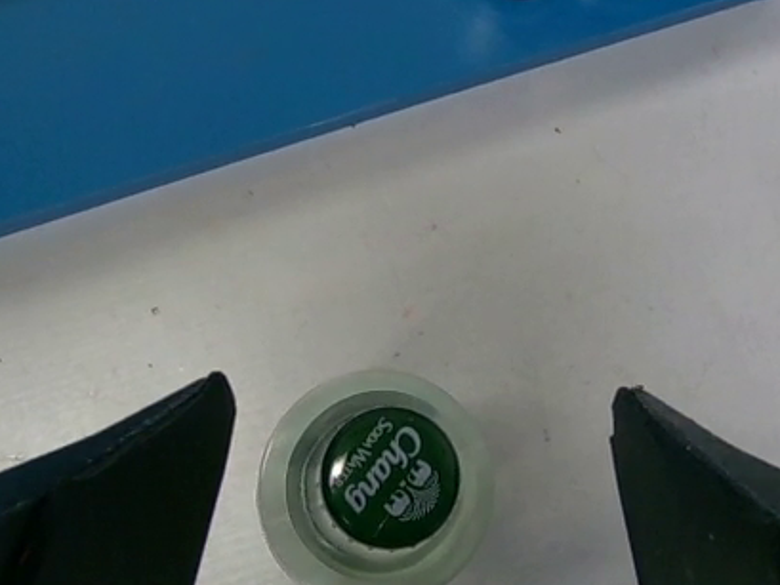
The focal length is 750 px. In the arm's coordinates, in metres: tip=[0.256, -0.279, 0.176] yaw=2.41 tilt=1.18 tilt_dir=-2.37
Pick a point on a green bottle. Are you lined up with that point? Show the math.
Green bottle: pixel (378, 483)
Going straight down, the gripper lands at: (419, 400)
Gap right in the picture ≈ -0.007 m
Gap up in the picture ≈ -0.017 m
Picture right, in the arm's axes = (cos(yaw), sin(yaw)) = (cos(2.41), sin(2.41)) = (-0.744, 0.668)
Picture up, in the arm's axes = (-sin(yaw), cos(yaw)) = (-0.668, -0.744)
Move = gap right × picture right + gap up × picture up = -0.007 × (-0.744, 0.668) + (-0.017) × (-0.668, -0.744) = (0.017, 0.008) m
New position = tip + move = (0.256, -0.279) + (0.017, 0.008) = (0.273, -0.271) m
Length of the move = √(0.017² + 0.008²) = 0.019 m
Lined up (within 0.02 m)? 0.019 < 0.02, so yes
